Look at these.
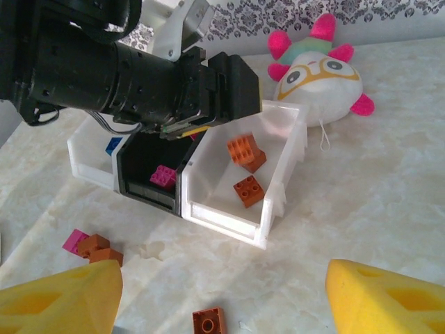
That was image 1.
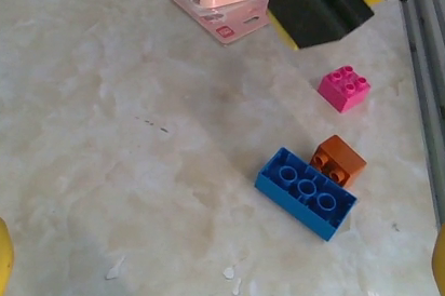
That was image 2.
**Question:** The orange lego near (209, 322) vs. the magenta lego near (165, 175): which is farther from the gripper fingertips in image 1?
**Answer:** magenta lego

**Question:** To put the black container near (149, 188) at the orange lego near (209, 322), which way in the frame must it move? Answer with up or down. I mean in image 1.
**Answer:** down

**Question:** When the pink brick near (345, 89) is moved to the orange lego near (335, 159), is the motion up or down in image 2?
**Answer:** down

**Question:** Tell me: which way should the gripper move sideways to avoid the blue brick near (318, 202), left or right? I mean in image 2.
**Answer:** left

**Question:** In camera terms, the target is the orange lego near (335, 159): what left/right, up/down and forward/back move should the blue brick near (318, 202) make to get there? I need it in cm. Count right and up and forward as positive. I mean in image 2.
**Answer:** (1.6, 2.7, 1.4)

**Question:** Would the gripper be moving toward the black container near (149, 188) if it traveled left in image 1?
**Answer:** yes

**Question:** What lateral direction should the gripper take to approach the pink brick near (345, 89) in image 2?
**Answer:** right

